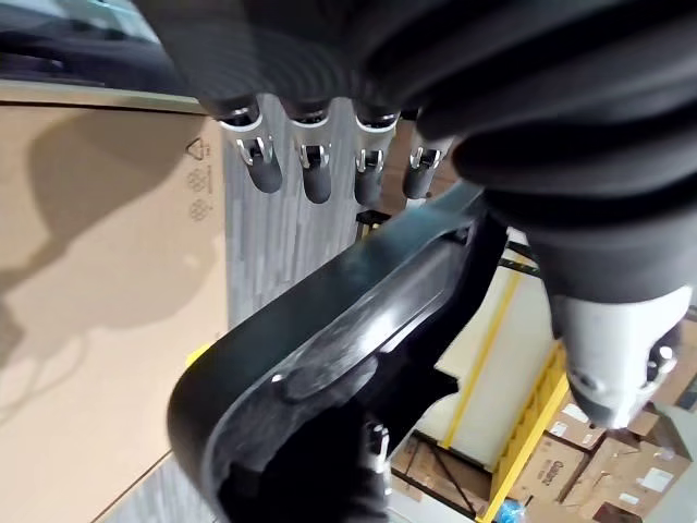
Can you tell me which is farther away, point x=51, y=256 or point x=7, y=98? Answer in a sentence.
Of point x=51, y=256 and point x=7, y=98, the more distant from the viewpoint is point x=51, y=256.

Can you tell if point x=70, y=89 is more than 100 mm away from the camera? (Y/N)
Y

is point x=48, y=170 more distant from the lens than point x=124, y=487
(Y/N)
N

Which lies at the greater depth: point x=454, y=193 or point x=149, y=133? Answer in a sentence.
Comparing point x=149, y=133 and point x=454, y=193, the more distant object is point x=149, y=133.

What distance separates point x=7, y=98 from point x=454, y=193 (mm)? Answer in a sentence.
Point x=7, y=98 and point x=454, y=193 sit about 283 mm from each other.

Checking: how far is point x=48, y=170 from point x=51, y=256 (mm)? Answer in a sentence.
The actual distance between point x=48, y=170 and point x=51, y=256 is close to 61 mm.

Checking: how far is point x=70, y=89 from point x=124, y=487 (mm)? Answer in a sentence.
As the crow flies, point x=70, y=89 to point x=124, y=487 is 416 mm.

